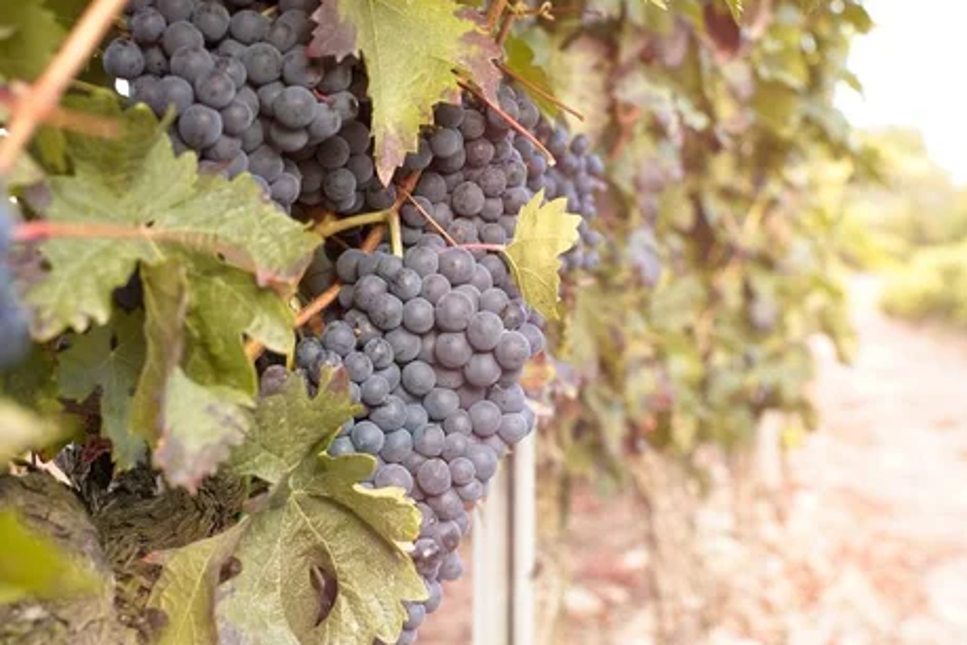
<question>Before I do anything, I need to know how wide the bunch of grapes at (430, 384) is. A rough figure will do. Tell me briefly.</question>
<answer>The bunch of grapes at (430, 384) is roughly 4 inches across.</answer>
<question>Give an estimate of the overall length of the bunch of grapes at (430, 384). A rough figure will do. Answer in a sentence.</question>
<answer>In the real world, the longest dimension of the bunch of grapes at (430, 384) is about 7 inches.</answer>
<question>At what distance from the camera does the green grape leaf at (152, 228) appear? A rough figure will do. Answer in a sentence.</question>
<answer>The green grape leaf at (152, 228) is at a depth of 26 inches.</answer>
